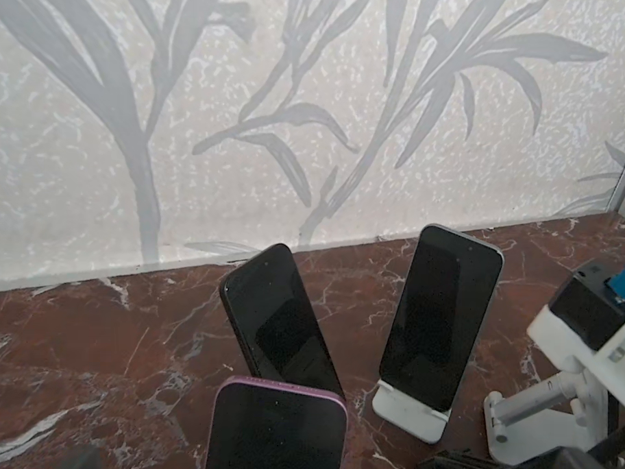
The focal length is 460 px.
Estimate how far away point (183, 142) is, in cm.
53.3
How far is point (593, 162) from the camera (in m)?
0.799
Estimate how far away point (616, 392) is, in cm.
21.3
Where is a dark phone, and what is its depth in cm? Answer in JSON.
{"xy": [456, 267], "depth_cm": 38.4}
